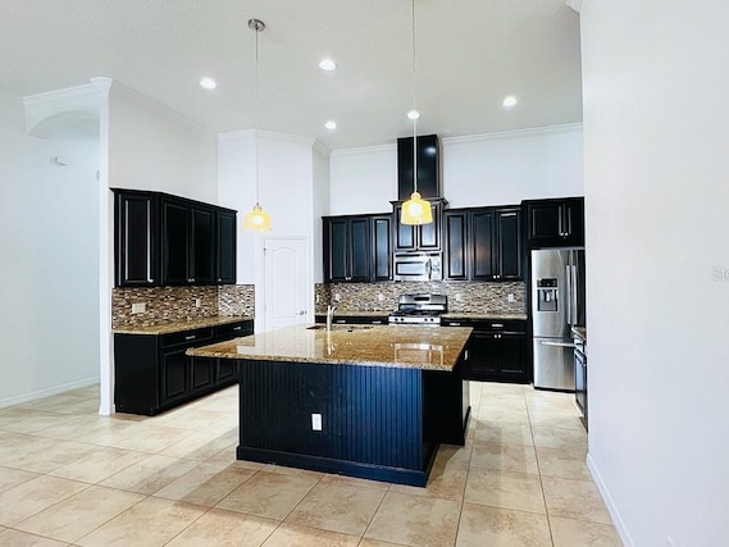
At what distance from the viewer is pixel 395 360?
7.92ft

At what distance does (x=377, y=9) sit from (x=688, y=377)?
3.25 meters

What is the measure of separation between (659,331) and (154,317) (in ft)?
16.7

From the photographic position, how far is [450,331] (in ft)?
12.5

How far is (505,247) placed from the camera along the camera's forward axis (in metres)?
5.58

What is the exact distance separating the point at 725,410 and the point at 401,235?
510 cm

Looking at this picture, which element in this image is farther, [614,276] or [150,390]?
[150,390]

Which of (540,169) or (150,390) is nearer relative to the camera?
(150,390)

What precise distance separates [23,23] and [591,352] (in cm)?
535

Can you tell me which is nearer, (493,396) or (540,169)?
(493,396)

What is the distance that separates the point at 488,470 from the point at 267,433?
1.73 metres

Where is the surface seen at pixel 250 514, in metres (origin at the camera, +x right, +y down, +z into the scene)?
(-0.70, 1.49, 2.43)

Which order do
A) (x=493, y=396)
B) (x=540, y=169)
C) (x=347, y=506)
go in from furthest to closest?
(x=540, y=169) > (x=493, y=396) > (x=347, y=506)

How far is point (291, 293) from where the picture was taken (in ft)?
19.9

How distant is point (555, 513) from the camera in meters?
2.36

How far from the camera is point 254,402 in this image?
3.15m

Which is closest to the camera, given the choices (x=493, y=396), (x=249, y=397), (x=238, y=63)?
(x=249, y=397)

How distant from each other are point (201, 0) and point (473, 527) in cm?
416

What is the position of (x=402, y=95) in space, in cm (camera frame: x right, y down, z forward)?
(46, -212, 464)

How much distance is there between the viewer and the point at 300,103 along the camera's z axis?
193 inches

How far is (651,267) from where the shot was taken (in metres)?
1.68

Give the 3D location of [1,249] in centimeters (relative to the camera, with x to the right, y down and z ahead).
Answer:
(-418, -28, 467)

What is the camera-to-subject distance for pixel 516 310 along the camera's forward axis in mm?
5796
